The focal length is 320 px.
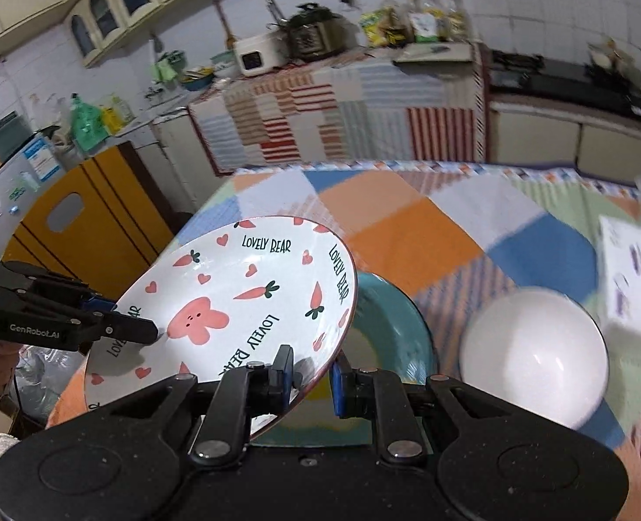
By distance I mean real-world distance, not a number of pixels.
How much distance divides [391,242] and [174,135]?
169.4cm

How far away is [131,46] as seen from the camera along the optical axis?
1667 mm

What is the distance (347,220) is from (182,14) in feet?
6.391

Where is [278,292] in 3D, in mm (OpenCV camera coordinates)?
(-26, 19, 200)

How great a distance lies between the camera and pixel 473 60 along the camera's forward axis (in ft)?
2.792

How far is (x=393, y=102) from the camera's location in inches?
42.89

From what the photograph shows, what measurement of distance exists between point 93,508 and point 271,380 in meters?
0.071

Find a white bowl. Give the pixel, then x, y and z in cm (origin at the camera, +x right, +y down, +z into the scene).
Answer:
[535,355], at (17.6, 7.3, 21.5)

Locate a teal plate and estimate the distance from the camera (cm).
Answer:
(395, 324), 25.3 cm

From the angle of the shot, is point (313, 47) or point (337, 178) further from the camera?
point (313, 47)

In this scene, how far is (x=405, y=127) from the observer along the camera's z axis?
1.148m

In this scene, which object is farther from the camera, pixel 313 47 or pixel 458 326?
pixel 313 47

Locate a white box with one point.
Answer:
[631, 276]

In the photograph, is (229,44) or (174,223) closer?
(174,223)

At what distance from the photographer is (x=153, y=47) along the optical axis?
5.347 ft

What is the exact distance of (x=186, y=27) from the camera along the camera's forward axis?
149.2 centimetres

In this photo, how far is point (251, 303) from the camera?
20.3 centimetres

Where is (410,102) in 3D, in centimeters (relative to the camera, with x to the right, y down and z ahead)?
(33.0, -58.1, 106.2)

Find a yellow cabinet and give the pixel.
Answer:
[85, 228]

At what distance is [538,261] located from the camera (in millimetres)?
300

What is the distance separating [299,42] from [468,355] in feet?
4.822
